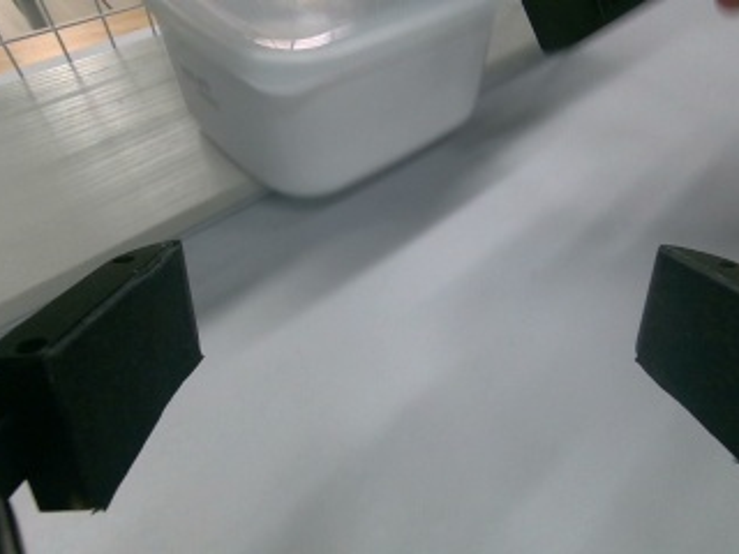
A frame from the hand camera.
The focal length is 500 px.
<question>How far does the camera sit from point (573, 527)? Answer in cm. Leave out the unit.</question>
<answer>14</answer>
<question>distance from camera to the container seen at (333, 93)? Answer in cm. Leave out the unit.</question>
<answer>18</answer>
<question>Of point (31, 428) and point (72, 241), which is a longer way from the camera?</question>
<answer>point (72, 241)</answer>
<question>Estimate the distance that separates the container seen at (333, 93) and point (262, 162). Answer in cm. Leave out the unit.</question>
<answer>5</answer>
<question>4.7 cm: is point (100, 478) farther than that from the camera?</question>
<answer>Yes</answer>
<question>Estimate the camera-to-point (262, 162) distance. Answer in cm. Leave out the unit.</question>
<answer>20</answer>
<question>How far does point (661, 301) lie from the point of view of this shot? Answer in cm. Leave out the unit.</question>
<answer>9</answer>
